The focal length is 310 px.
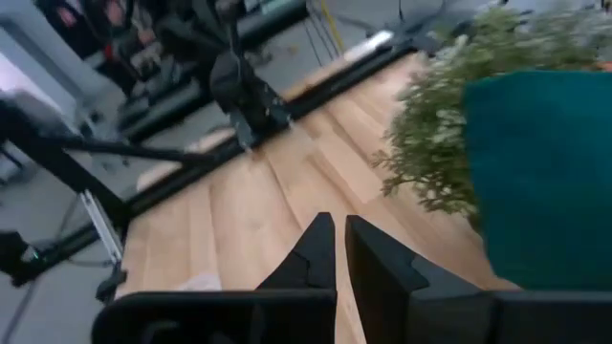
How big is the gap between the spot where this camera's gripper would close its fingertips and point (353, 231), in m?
0.018

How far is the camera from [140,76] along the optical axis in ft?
1.293

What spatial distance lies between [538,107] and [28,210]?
166.23 inches

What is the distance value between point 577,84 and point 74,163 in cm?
70.9

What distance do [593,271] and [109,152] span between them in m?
0.682

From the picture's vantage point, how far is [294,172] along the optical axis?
551mm

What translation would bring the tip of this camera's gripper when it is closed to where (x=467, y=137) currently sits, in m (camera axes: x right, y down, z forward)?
(0.087, -0.041, 0.074)

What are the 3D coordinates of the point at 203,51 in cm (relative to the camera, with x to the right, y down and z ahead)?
(-12.2, -15.1, 37.5)

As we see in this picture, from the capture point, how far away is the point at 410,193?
41.0cm

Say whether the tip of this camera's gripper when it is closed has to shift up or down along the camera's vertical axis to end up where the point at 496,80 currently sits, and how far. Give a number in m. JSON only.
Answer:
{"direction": "up", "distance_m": 0.070}

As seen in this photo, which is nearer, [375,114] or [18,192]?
[375,114]

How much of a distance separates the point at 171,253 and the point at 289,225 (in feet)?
0.746

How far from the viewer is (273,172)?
0.576m

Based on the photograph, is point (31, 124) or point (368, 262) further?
point (31, 124)

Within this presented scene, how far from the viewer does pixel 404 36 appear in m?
0.717

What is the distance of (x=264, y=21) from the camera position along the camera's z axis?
891 mm

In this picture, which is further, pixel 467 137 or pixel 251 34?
pixel 251 34

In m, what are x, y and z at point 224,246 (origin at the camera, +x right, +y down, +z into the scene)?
(-0.126, 0.113, 0.491)

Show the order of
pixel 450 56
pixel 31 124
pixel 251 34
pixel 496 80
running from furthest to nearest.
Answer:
1. pixel 251 34
2. pixel 31 124
3. pixel 450 56
4. pixel 496 80

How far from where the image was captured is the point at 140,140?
95.1 centimetres

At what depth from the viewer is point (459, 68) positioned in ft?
0.670

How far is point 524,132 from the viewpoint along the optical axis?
0.165 meters

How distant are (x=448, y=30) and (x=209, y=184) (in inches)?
20.66

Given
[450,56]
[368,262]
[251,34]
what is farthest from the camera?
[251,34]

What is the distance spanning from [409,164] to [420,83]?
0.062 m

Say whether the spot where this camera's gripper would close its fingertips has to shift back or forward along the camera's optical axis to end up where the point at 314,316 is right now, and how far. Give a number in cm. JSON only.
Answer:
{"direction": "back", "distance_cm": 7.3}

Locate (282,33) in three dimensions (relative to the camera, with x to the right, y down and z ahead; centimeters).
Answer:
(-6.3, -43.1, 93.8)
